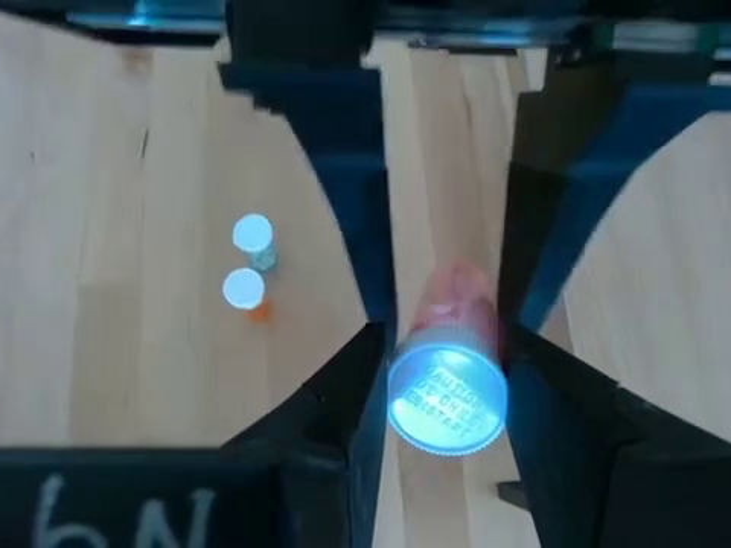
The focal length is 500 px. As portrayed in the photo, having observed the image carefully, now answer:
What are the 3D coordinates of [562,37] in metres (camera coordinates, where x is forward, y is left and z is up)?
(0.107, -0.045, 0.053)

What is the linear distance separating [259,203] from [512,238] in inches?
12.60

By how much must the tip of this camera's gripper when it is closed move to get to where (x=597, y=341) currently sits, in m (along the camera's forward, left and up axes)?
(0.141, -0.106, -0.018)

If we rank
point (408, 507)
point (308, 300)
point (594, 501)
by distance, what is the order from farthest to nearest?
1. point (308, 300)
2. point (408, 507)
3. point (594, 501)

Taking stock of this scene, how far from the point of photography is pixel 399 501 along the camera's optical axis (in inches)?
14.02

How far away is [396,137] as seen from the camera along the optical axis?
1.463 feet

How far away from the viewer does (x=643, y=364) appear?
24.8 centimetres

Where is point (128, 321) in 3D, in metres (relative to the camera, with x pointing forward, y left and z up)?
(0.381, 0.180, -0.037)

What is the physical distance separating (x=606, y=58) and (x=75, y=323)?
0.398 m

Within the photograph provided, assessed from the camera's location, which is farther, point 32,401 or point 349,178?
point 32,401

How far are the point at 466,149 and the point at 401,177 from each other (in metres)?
0.070

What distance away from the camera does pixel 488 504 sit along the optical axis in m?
0.359

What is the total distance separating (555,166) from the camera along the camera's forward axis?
0.109 metres

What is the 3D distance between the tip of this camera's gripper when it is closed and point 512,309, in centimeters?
2.8

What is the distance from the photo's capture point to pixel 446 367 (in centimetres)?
9.1

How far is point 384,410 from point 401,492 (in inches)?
11.77

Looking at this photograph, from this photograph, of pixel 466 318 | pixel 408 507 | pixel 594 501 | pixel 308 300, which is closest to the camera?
pixel 594 501

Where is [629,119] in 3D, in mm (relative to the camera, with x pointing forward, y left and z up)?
(97, -54, 32)

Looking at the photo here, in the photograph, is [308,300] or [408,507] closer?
[408,507]

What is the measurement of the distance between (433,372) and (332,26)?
65 millimetres

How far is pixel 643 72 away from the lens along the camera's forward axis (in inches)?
3.65

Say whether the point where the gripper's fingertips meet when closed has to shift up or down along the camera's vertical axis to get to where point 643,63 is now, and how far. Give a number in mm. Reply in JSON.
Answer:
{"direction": "up", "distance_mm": 59}

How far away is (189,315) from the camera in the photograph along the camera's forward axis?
38.5 centimetres

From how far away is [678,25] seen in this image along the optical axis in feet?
0.289

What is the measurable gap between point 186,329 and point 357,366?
0.326m

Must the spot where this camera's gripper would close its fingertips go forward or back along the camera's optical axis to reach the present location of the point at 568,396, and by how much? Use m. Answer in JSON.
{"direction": "back", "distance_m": 0.038}

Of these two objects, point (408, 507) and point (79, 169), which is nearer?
point (408, 507)
